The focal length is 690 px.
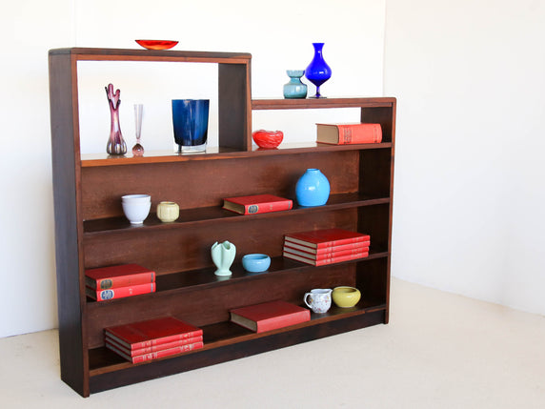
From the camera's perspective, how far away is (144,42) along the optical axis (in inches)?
122

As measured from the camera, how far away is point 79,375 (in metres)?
3.10

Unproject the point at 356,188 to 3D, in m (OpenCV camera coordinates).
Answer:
(0.52, -0.10, 4.25)

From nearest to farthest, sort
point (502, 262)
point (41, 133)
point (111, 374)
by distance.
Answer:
point (111, 374), point (41, 133), point (502, 262)

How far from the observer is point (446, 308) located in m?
4.43

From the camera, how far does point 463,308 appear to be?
4423 mm

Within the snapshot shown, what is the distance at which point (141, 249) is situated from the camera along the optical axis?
11.5 ft

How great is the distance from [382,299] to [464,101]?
1.48 meters

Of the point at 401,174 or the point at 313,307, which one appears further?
the point at 401,174

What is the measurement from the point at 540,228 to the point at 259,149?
1878 millimetres

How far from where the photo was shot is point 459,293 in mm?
4740

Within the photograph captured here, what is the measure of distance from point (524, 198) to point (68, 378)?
288 centimetres

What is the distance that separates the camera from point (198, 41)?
4.20 metres

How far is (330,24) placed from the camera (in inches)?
191

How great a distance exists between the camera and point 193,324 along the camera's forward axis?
370 centimetres

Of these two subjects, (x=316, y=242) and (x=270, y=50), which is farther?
(x=270, y=50)

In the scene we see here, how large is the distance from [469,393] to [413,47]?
2.64m

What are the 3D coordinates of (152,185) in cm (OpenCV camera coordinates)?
(-61, -10, 348)

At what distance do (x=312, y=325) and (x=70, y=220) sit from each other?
1.49m

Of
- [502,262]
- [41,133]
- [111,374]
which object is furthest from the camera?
[502,262]

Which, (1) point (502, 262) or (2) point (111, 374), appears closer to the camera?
(2) point (111, 374)

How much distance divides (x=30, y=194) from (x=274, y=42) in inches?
73.3

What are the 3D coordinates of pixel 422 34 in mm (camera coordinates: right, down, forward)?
(1054, -1192, 4836)
